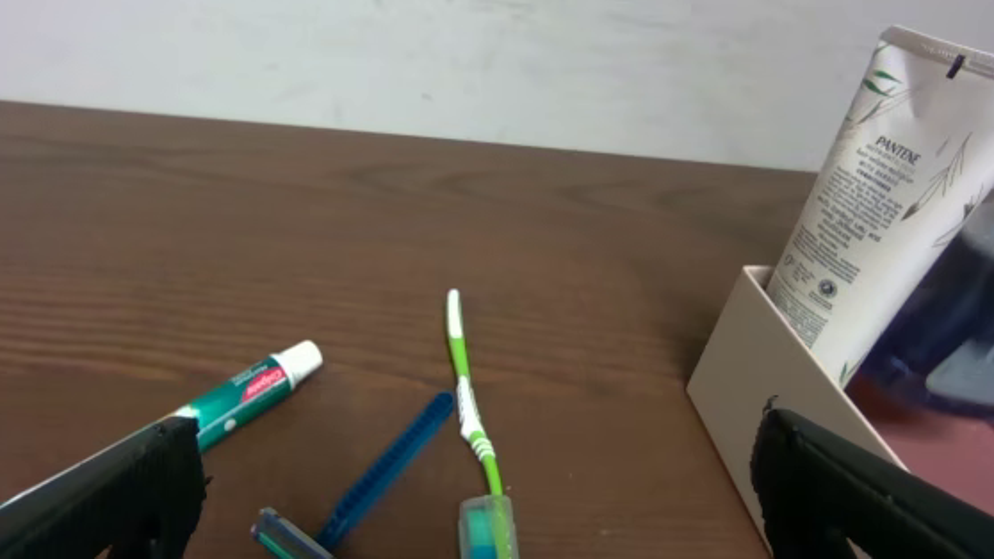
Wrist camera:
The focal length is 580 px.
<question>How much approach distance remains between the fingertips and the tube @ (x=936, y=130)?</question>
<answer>142 mm</answer>
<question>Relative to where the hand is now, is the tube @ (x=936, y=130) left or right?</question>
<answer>right</answer>
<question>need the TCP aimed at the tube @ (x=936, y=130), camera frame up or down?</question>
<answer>up</answer>
